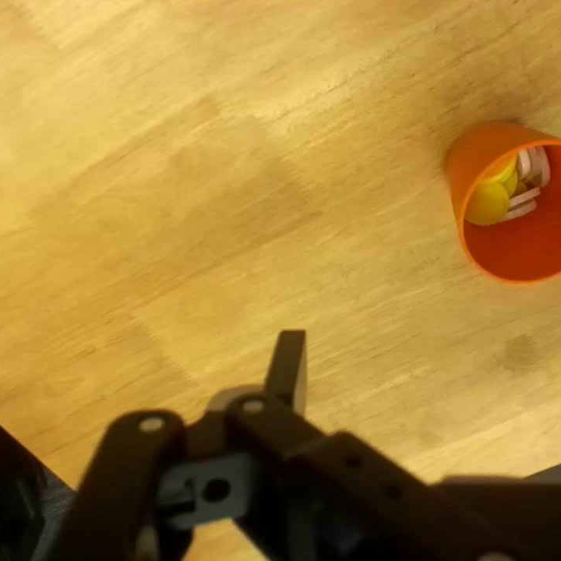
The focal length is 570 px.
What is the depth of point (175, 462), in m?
0.104
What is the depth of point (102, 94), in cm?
32.5
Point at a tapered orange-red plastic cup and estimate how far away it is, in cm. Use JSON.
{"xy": [528, 248], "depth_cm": 31.7}
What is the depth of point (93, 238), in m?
0.368
